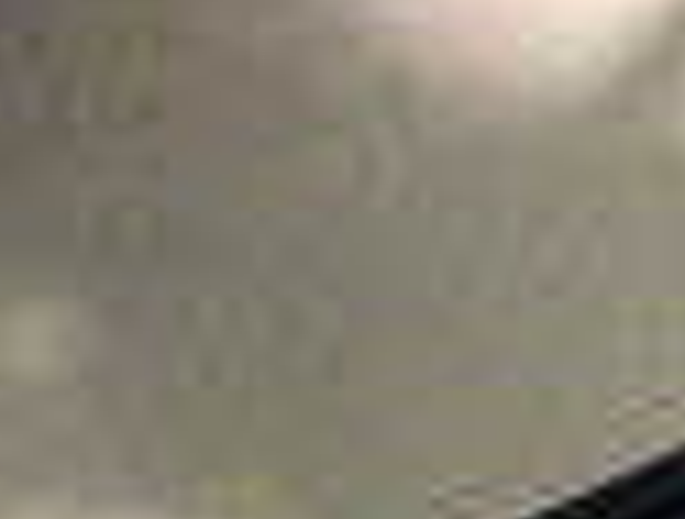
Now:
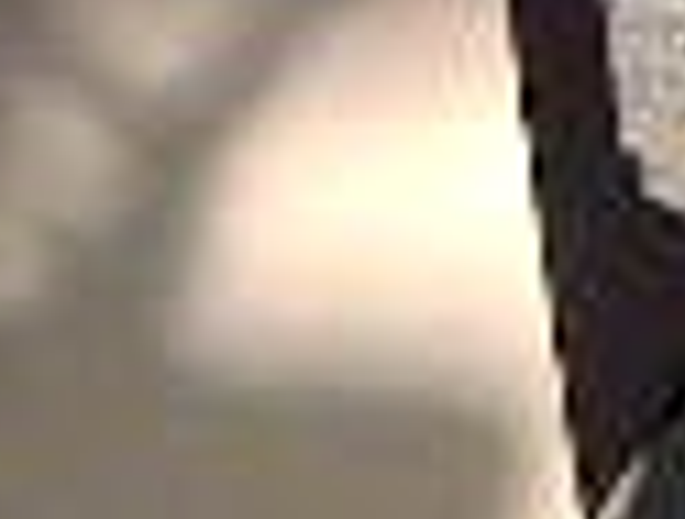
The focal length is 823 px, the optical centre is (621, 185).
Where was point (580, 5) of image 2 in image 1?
out of view
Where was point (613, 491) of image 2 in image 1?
out of view
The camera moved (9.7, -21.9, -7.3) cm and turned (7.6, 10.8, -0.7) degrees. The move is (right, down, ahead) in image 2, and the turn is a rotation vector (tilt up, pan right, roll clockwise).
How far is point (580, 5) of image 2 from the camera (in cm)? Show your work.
Same point in image 1: out of view, so can't triangulate
Estimated depth ≈ 101.2 cm
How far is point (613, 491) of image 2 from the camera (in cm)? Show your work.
Same point in image 1: out of view, so can't triangulate
Estimated depth ≈ 129.2 cm
